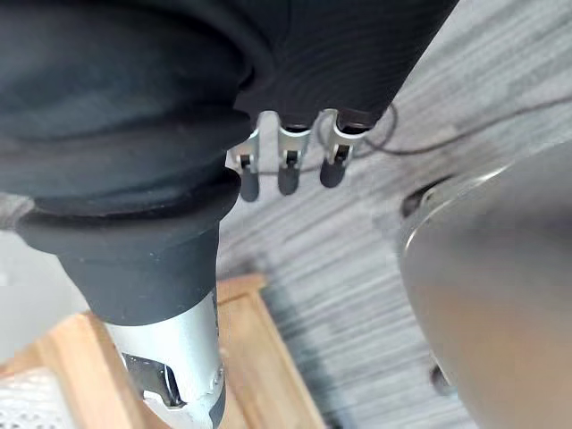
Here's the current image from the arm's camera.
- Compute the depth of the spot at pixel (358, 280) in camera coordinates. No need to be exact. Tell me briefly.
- The depth is 0.54 m.
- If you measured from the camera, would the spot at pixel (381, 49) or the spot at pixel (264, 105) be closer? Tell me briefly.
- The closer one is the spot at pixel (381, 49).
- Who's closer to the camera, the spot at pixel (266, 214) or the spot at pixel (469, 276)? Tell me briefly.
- Should be the spot at pixel (469, 276).
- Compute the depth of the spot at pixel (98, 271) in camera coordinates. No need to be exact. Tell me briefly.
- Depth: 0.05 m.
